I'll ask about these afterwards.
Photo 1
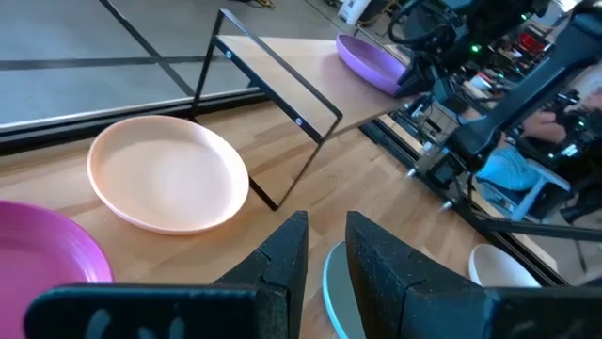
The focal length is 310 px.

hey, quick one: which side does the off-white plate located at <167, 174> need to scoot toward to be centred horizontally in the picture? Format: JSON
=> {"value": "right"}
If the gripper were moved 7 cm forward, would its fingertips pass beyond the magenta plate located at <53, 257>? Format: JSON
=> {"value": false}
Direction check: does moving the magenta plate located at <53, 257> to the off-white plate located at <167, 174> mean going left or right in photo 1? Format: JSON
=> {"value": "right"}
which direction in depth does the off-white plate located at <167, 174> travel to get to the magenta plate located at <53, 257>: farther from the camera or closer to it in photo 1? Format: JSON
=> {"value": "closer"}
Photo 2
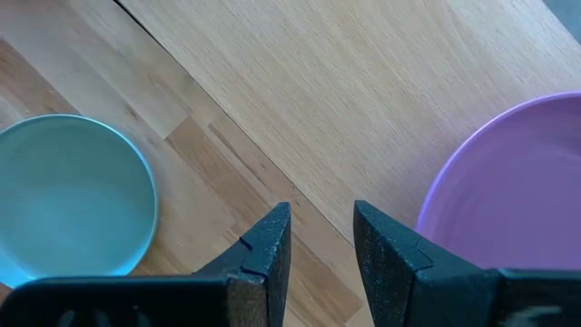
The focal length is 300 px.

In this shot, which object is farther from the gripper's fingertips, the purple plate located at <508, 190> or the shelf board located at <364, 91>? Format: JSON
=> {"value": "purple plate"}
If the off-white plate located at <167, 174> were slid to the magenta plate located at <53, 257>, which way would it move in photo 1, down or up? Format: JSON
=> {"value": "down"}
